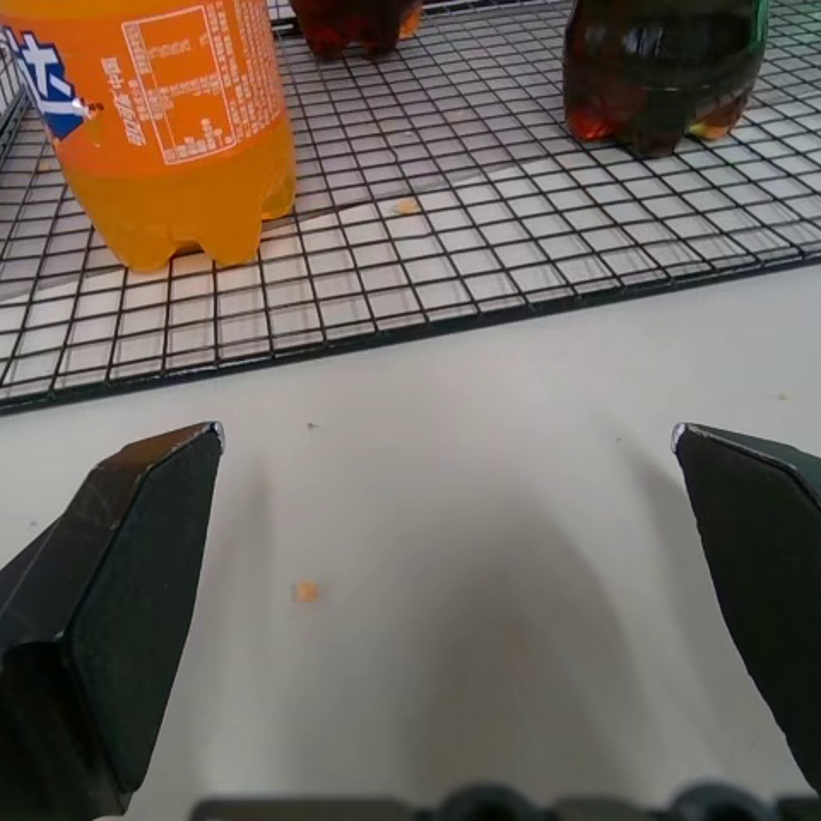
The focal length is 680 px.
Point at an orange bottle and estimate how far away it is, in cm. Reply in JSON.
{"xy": [158, 94], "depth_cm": 14.6}
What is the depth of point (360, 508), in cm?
13.2
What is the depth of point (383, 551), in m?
0.124
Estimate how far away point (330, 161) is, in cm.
22.9
